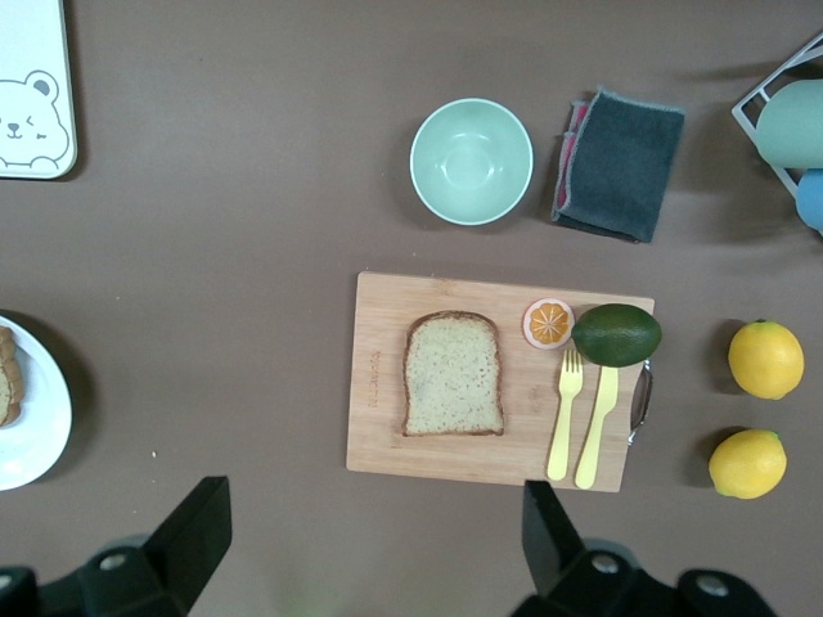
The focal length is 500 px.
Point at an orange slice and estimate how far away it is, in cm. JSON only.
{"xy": [549, 318], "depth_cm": 55.0}
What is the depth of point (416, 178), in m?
0.503
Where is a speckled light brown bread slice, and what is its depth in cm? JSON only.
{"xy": [453, 350], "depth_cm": 56.3}
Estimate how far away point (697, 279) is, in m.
0.557
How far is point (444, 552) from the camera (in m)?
0.627
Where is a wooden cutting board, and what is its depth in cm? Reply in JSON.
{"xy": [392, 301], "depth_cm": 55.5}
